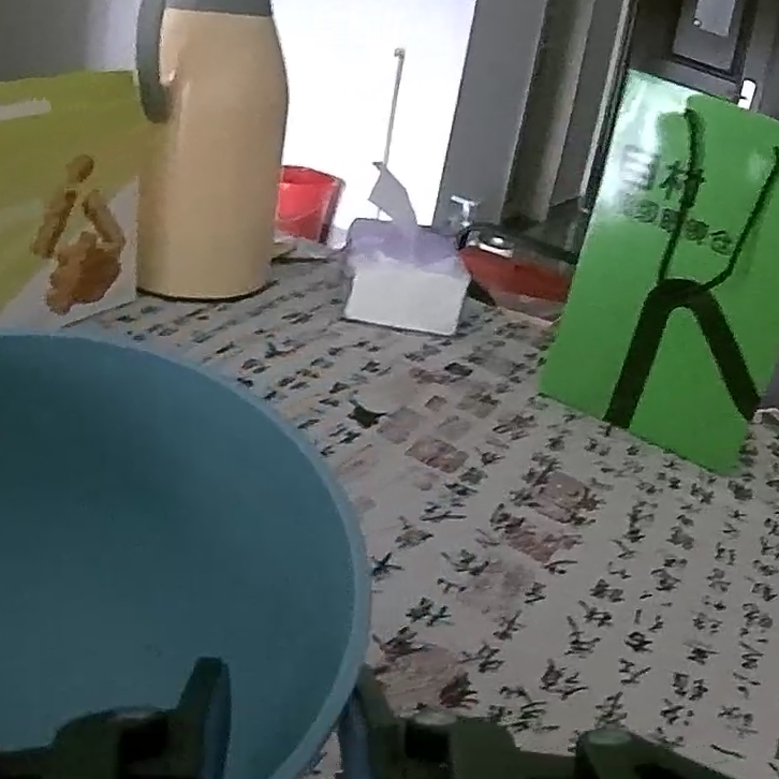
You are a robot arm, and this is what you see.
**Facing the same way as the lens, would the green paper bag @ (x=711, y=204) be off to your left or right?
[A] right [B] left**
A

**If the beige thermos jug swapped spots with whatever lies at the centre of the frame, would the beige thermos jug head right or left?
[A] left [B] right**
B

